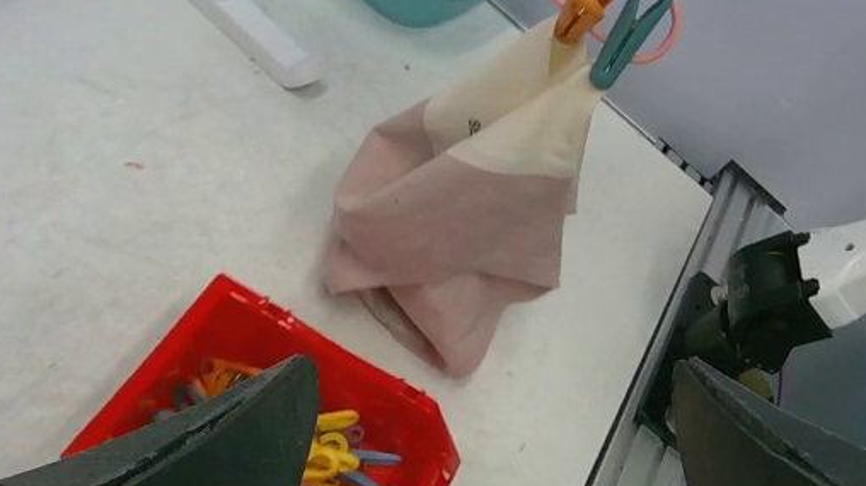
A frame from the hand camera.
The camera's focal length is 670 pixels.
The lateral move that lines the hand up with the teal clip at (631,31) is 5.2 cm right.
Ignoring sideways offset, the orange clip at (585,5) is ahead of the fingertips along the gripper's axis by 20.4 cm.
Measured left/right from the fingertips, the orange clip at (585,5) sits 3.1 cm right.
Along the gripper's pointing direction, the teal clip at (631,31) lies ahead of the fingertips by 19.9 cm.
